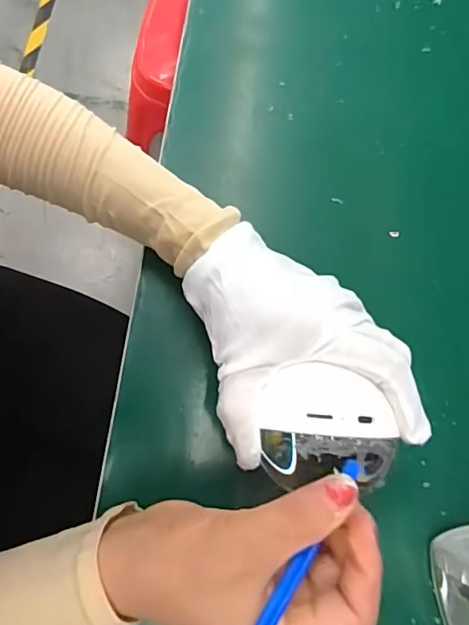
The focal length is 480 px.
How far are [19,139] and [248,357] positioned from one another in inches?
7.59

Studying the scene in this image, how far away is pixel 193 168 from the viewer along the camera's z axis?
1.125 ft

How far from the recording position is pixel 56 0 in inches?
47.12

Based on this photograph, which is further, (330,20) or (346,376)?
(330,20)

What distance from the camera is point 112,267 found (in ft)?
3.685

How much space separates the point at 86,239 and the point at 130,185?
909mm

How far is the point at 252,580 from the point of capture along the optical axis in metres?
0.215

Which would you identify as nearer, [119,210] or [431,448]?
[119,210]

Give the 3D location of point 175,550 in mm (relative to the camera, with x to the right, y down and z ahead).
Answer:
(-27, 97, 220)

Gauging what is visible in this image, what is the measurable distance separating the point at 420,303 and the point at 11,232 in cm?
101.4

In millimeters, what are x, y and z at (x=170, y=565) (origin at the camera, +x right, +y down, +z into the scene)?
(-29, 102, 218)

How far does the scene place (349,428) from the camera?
9.64 inches

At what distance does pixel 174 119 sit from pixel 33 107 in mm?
109

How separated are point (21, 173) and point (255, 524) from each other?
23.9 centimetres

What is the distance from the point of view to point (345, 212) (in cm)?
35.6

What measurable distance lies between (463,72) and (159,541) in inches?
16.05

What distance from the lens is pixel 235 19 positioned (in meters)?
0.374

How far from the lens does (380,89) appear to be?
1.249ft

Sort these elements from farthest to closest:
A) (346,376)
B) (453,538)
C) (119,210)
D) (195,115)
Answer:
(195,115) > (453,538) > (119,210) > (346,376)

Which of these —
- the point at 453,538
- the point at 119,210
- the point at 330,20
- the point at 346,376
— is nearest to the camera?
the point at 346,376

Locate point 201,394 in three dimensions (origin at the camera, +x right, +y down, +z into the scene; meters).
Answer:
(-0.024, 0.049, 0.325)

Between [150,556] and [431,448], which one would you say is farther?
[431,448]

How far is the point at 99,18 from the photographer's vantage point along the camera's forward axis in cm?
121.4
